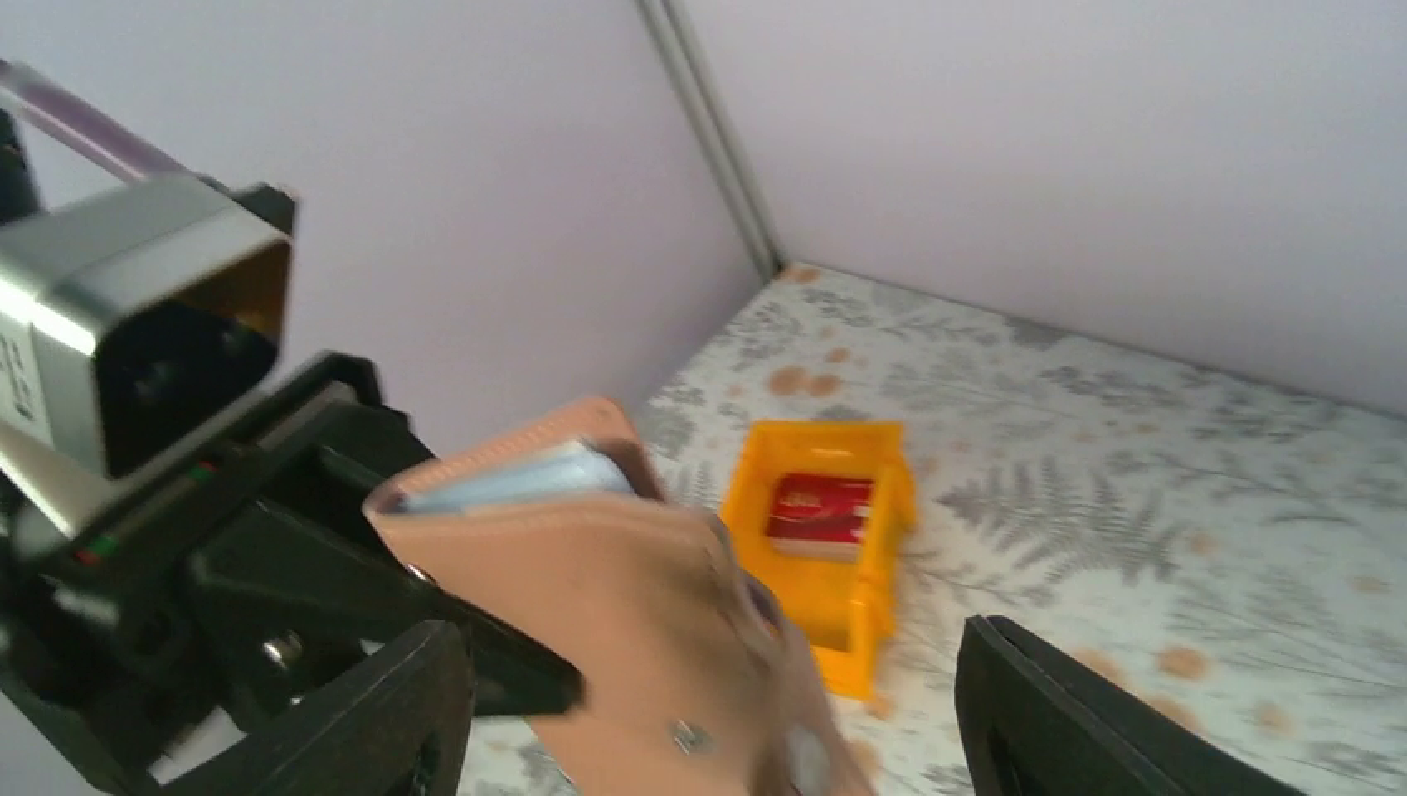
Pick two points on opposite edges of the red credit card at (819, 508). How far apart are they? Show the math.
Actual size ≈ 6.0 cm
Edges: (815, 554), (823, 476)
Size in pixels = √((823 − 815)² + (554 − 476)²) = 78 px
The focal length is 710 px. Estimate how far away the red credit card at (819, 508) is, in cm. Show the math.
Depth = focal length × actual size ÷ size in pixels = 710 × 6.0 ÷ 78 = 54.6 cm
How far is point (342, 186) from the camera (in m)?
0.541
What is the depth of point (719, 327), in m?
0.838
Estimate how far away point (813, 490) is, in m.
0.546
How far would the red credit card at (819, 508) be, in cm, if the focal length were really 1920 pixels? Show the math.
Depth = focal length × actual size ÷ size in pixels = 1920 × 6.0 ÷ 78 = 147.7 cm
